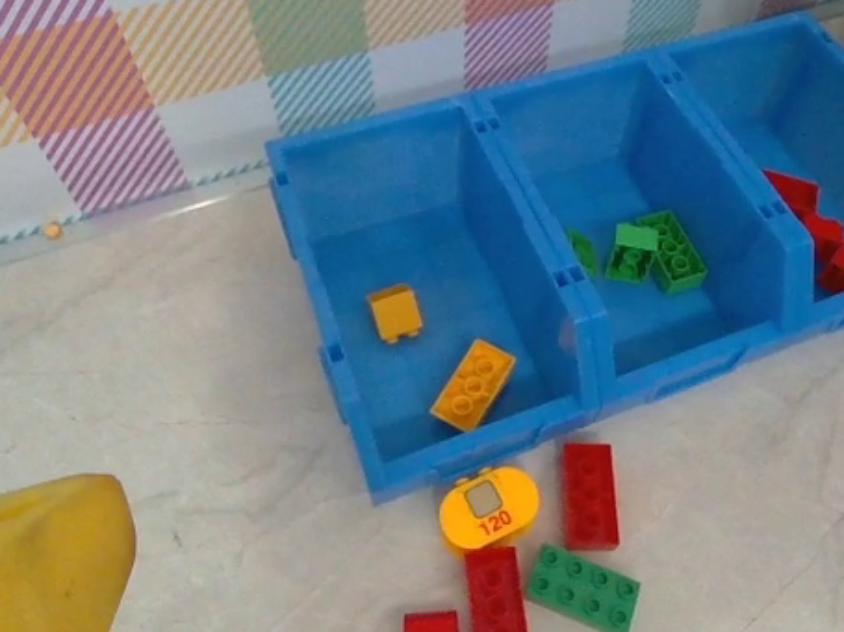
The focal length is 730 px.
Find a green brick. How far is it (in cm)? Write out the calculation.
Location: (570, 586)
Edge pixels: (532, 568), (632, 612)
Apparent span = sqrt((632 - 532)^2 + (612 - 568)^2) = 109 px
True span: about 6.4 cm
Distance from the camera = focal length * true span / apparent span = 730 * 6.4 / 109 = 42.9 cm
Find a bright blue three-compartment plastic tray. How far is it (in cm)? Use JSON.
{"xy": [451, 199], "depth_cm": 61.0}
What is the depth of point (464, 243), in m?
0.59
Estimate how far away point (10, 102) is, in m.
0.51
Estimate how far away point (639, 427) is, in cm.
51.3
